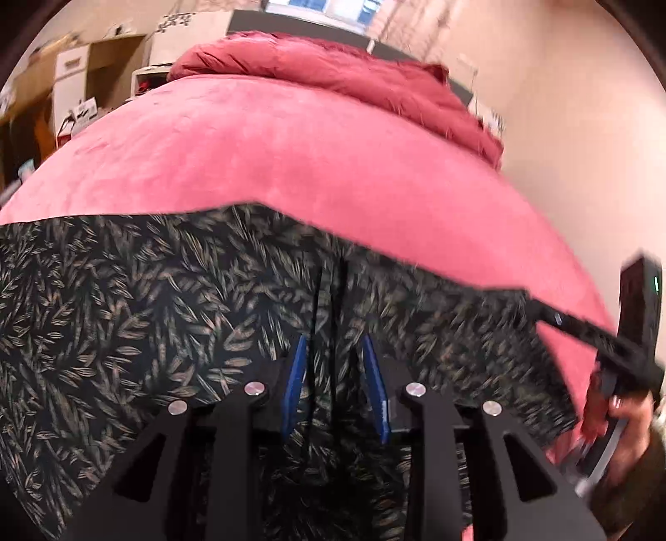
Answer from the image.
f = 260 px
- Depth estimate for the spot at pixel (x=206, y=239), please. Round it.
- 17 cm.
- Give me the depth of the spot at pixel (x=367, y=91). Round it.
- 83 cm.
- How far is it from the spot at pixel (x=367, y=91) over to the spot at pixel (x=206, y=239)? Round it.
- 102 cm.
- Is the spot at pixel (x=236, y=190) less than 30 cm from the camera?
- Yep.
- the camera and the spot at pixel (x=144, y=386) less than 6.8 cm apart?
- Nope.
